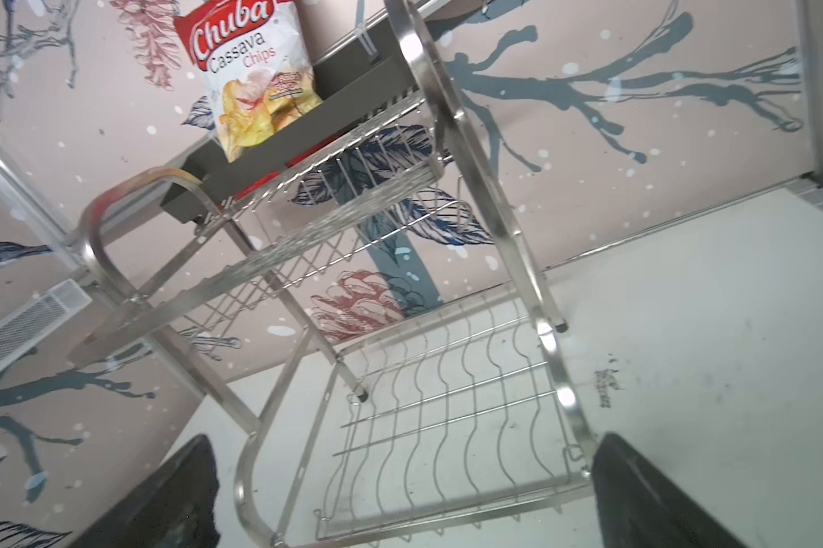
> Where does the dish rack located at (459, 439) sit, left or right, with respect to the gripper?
Right
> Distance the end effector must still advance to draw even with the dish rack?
237 millimetres
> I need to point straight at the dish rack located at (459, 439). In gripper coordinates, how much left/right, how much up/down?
66 millimetres right; 316 millimetres down
